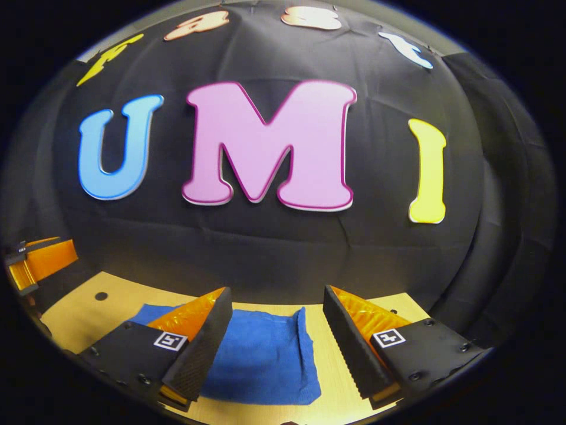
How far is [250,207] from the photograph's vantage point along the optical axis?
1.256 ft

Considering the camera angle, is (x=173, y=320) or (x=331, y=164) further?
(x=331, y=164)

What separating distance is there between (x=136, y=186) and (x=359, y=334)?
0.511 meters

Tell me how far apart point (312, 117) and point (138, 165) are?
41.9 centimetres

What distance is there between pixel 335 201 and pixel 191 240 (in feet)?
1.111

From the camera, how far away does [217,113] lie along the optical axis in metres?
0.332

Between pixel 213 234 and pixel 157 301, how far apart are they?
0.320m

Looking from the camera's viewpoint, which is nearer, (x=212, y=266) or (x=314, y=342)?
(x=314, y=342)

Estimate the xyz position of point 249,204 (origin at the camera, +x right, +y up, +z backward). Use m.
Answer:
(-0.068, 0.019, -0.381)

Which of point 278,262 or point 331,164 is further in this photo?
point 278,262

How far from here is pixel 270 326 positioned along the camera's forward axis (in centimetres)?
37.4

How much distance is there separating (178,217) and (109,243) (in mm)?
312

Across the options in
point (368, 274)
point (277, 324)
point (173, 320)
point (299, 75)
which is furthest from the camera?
point (368, 274)

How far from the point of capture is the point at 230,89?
321 millimetres

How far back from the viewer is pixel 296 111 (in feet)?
1.101

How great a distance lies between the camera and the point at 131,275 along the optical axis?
1.439 feet

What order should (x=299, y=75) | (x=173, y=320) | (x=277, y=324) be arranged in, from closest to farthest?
(x=173, y=320), (x=299, y=75), (x=277, y=324)

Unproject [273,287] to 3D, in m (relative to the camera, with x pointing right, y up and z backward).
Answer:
(-0.023, -0.218, -0.454)

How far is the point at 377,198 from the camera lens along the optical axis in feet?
1.253

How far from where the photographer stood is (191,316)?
3.42 inches

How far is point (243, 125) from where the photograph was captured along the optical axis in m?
0.339

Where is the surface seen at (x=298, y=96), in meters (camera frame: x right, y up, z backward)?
(0.037, 0.276, -0.328)

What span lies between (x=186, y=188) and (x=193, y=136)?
130 mm
